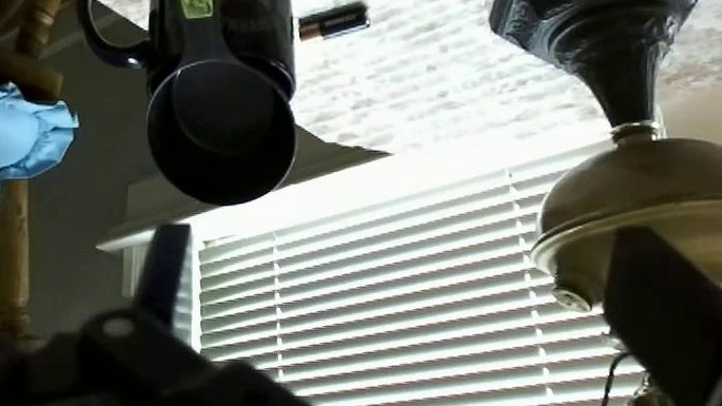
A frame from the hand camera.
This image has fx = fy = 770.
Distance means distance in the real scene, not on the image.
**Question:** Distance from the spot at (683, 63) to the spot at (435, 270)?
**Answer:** 0.461 meters.

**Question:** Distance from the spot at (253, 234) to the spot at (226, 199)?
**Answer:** 0.710 meters.

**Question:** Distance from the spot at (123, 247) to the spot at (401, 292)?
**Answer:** 0.462 meters.

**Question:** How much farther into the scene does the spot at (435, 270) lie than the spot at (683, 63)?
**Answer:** 0.399 meters.

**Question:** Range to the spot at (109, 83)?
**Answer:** 1.291 meters.

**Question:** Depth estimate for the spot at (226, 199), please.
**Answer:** 0.435 meters.

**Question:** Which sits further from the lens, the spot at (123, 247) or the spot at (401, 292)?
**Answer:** The spot at (123, 247).

